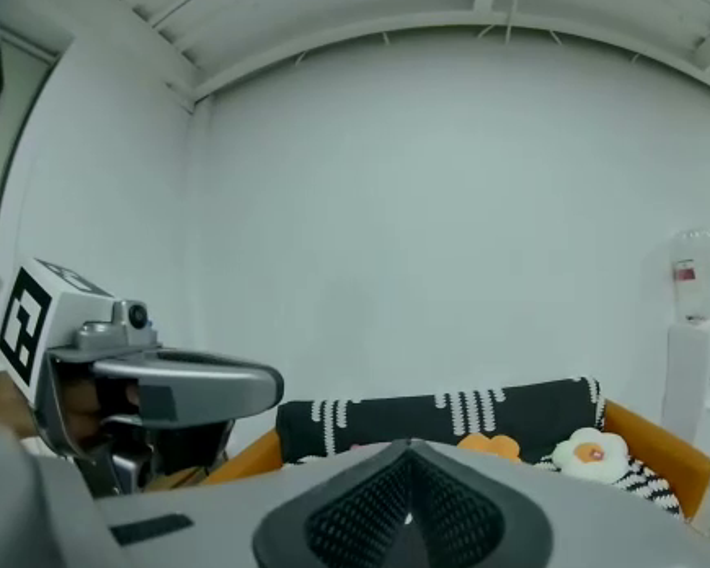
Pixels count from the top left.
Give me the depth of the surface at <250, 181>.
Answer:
I'd say 1.41 m.
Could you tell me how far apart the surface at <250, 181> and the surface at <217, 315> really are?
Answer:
~0.78 m
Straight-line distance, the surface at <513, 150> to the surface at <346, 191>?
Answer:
0.85 m
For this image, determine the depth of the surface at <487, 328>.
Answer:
Somewhere near 0.97 m.
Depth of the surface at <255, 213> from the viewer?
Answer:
That's 1.37 m.
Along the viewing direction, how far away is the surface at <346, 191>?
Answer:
Maybe 1.22 m.
